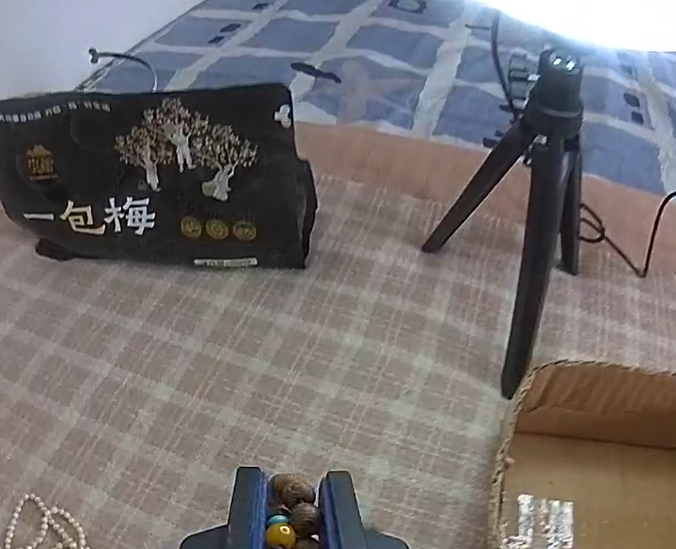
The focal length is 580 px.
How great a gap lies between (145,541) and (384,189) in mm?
334

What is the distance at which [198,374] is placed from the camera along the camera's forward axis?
1.166 feet

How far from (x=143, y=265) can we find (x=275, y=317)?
0.384ft

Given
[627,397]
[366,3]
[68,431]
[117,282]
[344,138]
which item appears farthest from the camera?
[366,3]

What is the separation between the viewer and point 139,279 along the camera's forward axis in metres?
0.417

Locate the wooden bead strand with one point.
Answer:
(293, 527)

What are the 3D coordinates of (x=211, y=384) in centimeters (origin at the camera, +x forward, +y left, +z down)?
(35.2, 7.9, 6.8)

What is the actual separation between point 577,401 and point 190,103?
11.16 inches

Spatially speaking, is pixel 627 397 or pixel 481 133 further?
pixel 481 133

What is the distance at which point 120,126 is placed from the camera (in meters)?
0.353

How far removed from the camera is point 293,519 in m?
0.114

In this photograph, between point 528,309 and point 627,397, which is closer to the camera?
point 627,397

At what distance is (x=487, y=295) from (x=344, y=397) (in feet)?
0.439

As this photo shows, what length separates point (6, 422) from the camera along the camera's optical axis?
0.325 meters

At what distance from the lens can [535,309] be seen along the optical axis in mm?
336

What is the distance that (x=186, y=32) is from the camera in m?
0.821

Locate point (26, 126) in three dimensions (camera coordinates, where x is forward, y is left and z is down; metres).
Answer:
(0.358, 0.214, -0.110)

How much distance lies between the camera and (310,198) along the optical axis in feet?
1.434
